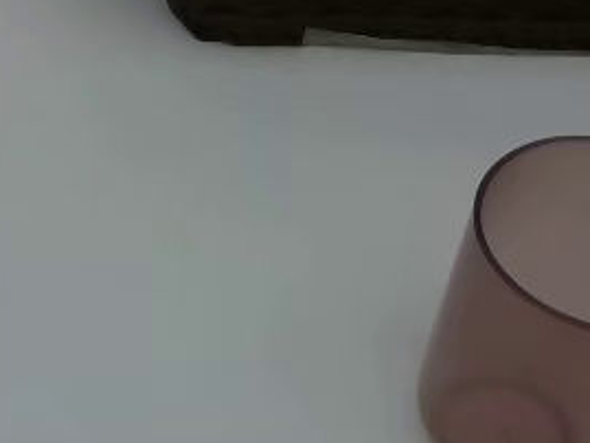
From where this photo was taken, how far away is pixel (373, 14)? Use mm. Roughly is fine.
Around 552 millimeters.
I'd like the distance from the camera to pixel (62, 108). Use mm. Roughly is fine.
Around 537 millimeters.
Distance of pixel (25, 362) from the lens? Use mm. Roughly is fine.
Around 451 millimeters.
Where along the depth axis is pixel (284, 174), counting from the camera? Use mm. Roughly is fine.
Around 526 millimeters.
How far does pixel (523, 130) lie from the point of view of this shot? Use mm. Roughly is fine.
Around 557 millimeters.
